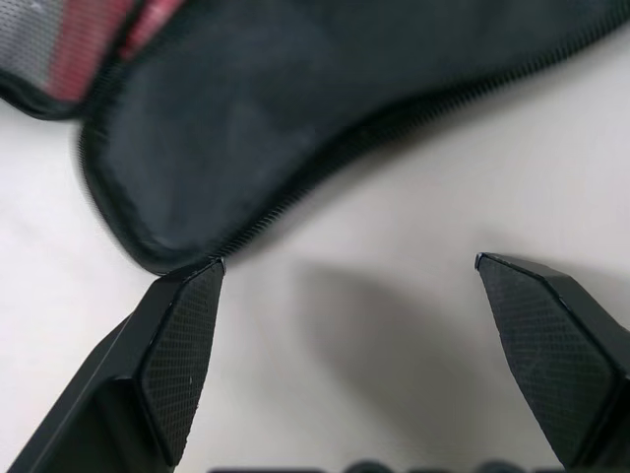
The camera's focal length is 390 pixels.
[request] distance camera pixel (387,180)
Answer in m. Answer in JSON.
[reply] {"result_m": 0.129}
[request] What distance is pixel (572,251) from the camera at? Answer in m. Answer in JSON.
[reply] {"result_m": 0.105}
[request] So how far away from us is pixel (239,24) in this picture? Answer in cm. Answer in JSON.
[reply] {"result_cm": 16.9}
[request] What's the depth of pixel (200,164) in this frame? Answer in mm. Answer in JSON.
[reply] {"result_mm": 151}
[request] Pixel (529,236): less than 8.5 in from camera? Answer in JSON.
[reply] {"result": true}
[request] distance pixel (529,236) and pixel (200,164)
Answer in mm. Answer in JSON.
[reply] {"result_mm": 116}
